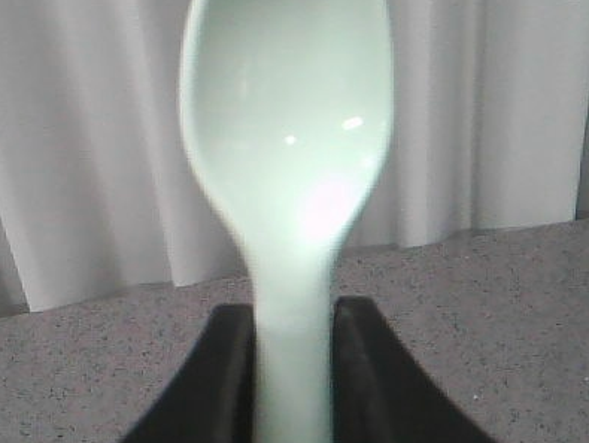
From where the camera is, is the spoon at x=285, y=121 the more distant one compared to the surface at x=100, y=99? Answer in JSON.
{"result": false}
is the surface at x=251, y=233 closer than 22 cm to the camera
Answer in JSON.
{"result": true}
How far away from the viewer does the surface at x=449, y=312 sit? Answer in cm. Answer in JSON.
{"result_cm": 70.7}
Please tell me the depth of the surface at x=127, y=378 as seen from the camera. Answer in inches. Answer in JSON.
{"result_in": 26.7}
